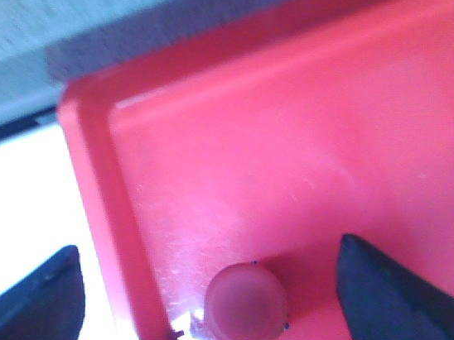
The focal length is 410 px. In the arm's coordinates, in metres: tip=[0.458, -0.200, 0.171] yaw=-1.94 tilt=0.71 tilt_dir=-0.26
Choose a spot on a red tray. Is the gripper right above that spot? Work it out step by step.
Red tray: pixel (226, 148)
Going straight down, the gripper lands at: (232, 285)
Offset right in the picture ≈ -0.005 m
Offset up in the picture ≈ 0.095 m
Picture right, in the arm's axes = (cos(yaw), sin(yaw)) = (cos(-1.94), sin(-1.94)) = (-0.361, -0.933)
Picture up, in the arm's axes = (-sin(yaw), cos(yaw)) = (0.933, -0.361)
Move = offset right * picture right + offset up * picture up = -0.005 * (-0.361, -0.933) + 0.095 * (0.933, -0.361) = (0.090, -0.030) m
Target = tip + move = (0.458, -0.200) + (0.090, -0.030) = (0.548, -0.230) m
Length of the move = sqrt(0.090^2 + (-0.030)^2) = 0.095 m
Lined up (within 0.02 m)? 0.095 >= 0.02, so no
